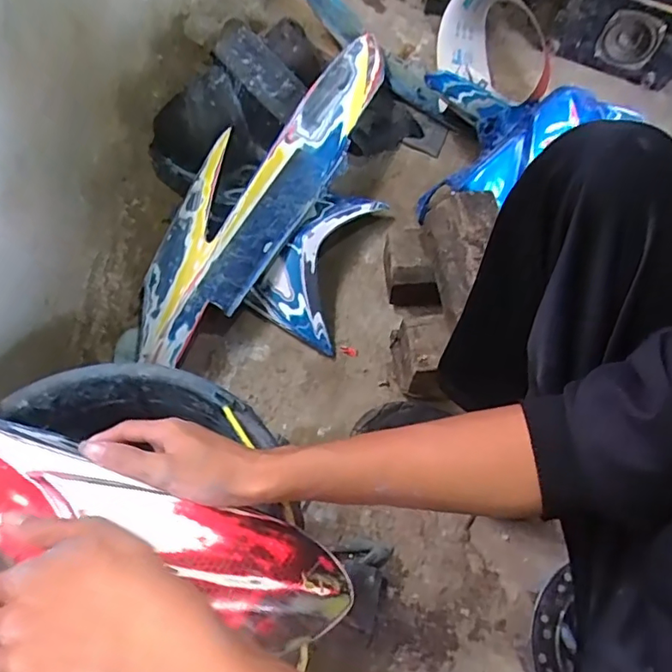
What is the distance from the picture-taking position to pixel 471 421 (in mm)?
383

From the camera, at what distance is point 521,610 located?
654 millimetres

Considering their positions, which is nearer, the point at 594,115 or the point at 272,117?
the point at 594,115

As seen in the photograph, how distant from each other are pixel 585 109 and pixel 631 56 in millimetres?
398

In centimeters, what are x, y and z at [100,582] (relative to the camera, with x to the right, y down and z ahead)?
(-12.0, 12.6, 27.0)

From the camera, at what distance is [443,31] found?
103.9 centimetres

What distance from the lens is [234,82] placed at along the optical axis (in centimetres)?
82.9

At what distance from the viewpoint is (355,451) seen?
0.393 meters

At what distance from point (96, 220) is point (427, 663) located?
29.77 inches

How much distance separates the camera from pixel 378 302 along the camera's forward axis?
819mm

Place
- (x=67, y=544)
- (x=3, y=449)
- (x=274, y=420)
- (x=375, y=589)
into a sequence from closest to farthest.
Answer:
(x=67, y=544) → (x=3, y=449) → (x=375, y=589) → (x=274, y=420)

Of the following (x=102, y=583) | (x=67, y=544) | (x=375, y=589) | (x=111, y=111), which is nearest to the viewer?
(x=102, y=583)

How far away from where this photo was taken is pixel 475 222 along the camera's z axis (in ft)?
2.322

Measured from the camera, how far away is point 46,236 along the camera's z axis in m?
0.709

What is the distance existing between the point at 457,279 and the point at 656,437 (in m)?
0.402

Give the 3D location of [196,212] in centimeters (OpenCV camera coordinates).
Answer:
(-19.6, -17.4, 74.4)

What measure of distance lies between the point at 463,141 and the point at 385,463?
2.415 ft

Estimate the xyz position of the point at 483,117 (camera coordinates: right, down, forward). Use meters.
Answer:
(0.237, -0.350, 0.849)

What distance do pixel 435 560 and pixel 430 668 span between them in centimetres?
11.9

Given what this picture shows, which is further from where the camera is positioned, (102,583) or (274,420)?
(274,420)

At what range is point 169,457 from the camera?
39.5cm

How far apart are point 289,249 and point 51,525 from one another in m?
0.525

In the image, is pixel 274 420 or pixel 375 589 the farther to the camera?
pixel 274 420
